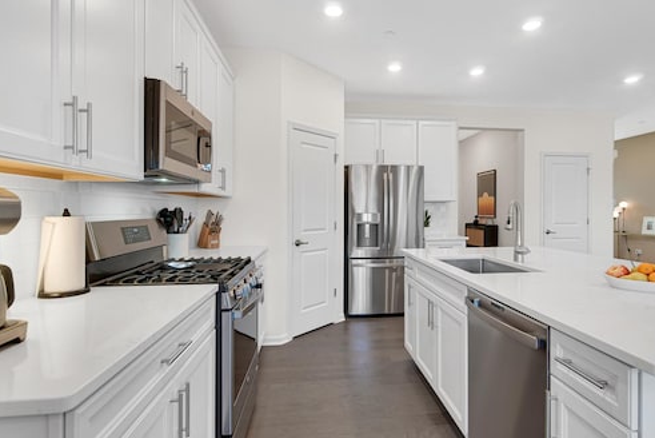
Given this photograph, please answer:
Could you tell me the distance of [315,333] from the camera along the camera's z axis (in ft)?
12.8

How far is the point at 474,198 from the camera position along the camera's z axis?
24.3 ft

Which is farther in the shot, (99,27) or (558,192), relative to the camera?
(558,192)

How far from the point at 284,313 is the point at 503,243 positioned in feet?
13.0

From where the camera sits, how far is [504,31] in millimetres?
3266

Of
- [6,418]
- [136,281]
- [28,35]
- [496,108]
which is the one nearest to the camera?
[6,418]

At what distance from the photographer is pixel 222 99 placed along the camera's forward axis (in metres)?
3.20

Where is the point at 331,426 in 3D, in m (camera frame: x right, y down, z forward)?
(0.03, 1.17, 2.16)

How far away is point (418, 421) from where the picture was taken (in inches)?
85.5

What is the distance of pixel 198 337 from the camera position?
57.5 inches

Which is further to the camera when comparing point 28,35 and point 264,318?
point 264,318

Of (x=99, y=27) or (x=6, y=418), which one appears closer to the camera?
(x=6, y=418)

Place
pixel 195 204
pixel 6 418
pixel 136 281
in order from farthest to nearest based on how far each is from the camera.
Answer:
1. pixel 195 204
2. pixel 136 281
3. pixel 6 418

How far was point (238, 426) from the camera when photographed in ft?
5.98

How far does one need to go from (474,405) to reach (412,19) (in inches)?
111

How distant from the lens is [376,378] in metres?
2.77

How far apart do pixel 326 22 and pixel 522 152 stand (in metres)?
3.71

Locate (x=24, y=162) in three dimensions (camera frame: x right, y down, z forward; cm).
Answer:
(-79, -15, 111)

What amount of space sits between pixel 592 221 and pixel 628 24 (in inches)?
129

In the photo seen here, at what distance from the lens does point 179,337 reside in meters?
1.27

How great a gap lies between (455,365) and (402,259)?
2.69 m

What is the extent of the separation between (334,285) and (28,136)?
339cm

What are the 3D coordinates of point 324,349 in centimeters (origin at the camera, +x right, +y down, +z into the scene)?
(-1, 115, 342)
